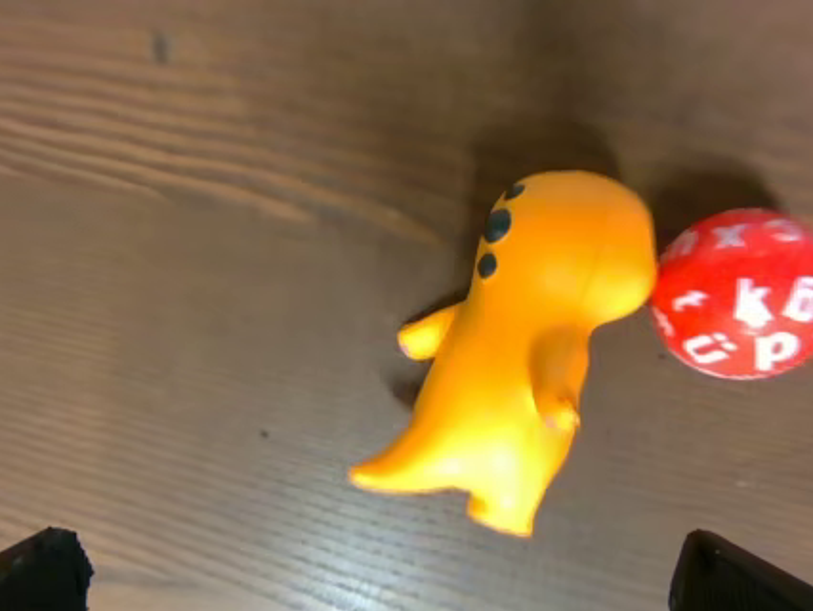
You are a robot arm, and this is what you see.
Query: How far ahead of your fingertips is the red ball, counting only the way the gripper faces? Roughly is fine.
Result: 13 cm
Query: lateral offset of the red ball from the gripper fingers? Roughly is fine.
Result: 13 cm right
